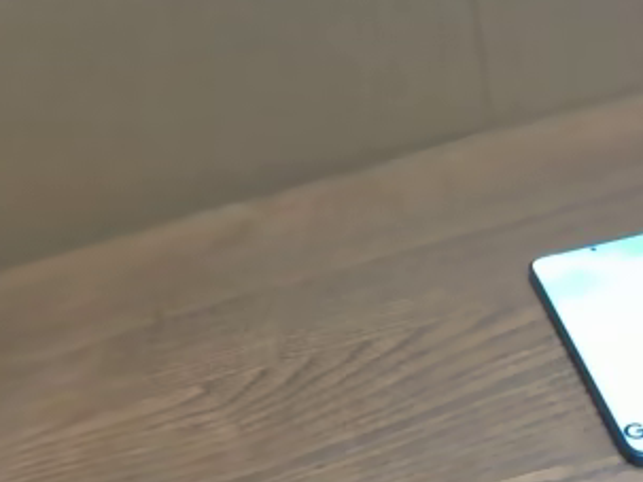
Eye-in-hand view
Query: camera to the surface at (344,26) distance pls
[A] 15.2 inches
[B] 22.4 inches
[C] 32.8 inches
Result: B
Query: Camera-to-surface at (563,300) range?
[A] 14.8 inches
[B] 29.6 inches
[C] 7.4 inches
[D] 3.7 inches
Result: A
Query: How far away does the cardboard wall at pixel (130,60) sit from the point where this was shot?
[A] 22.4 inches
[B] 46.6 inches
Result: A
